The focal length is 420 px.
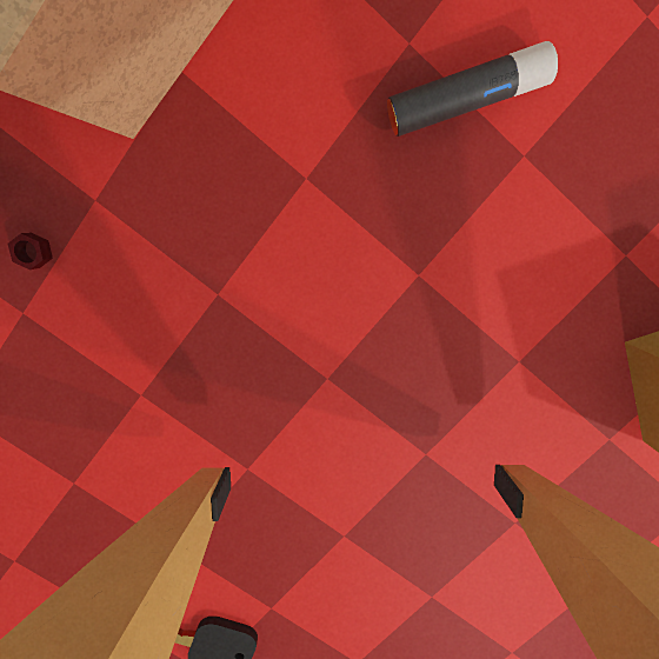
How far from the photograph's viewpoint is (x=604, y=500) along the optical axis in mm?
158

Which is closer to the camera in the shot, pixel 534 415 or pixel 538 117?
pixel 538 117

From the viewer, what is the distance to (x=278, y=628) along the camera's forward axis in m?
0.176

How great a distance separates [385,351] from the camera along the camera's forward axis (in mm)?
143

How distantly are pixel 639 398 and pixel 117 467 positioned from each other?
0.610 ft

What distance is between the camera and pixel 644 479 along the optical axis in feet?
0.510

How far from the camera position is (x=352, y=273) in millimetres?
136

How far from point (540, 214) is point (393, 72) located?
6.1 cm

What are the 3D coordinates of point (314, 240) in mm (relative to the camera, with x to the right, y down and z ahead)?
(-5, -28, 133)

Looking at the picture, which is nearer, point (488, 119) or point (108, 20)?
point (108, 20)

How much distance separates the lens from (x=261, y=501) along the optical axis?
0.159m

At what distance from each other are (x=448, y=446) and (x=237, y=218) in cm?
10.7

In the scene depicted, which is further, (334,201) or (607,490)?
(607,490)

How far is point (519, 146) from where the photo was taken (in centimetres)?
12.5

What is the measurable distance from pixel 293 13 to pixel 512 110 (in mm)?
67

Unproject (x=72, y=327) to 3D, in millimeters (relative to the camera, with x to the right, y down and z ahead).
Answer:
(-86, -1, 141)

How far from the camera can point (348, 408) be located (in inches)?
5.84

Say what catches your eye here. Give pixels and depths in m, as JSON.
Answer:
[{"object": "key", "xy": [219, 639], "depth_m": 0.172}, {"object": "battery", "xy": [473, 88], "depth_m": 0.112}, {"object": "nut", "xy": [21, 254], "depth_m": 0.132}]
